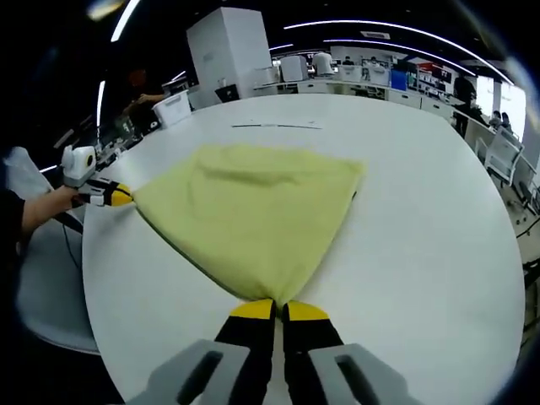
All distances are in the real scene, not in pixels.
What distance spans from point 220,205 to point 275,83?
2.57m

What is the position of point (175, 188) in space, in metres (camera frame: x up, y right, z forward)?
(0.045, -0.163, 0.251)

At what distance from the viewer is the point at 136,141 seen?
1061 mm

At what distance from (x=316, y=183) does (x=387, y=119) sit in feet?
1.40

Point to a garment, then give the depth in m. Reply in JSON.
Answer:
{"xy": [254, 211], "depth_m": 0.184}

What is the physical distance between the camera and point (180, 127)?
0.78 m

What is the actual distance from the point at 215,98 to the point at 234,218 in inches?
124.25

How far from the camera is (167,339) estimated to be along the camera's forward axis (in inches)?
4.17

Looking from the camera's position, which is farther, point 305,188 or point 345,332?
point 305,188

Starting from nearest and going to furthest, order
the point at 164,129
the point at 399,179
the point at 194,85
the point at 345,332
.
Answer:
the point at 345,332 → the point at 399,179 → the point at 164,129 → the point at 194,85

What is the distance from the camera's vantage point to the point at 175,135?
66.1 centimetres

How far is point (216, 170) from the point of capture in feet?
0.84

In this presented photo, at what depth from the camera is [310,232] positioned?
0.15 meters

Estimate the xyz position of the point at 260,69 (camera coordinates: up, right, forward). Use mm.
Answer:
(2093, -237, 1878)

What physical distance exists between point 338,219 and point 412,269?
8.6 centimetres

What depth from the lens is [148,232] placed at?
0.21 metres

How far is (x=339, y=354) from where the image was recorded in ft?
0.17

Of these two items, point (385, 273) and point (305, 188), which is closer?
point (385, 273)
